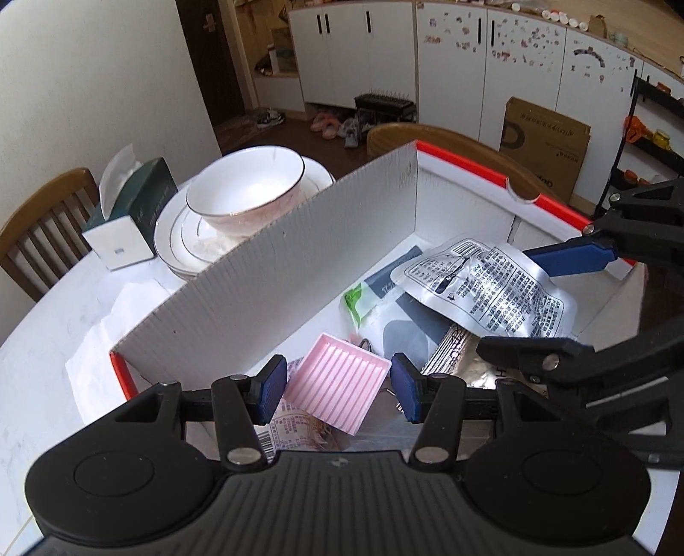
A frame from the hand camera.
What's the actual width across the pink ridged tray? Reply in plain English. Just about 1.6 inches.
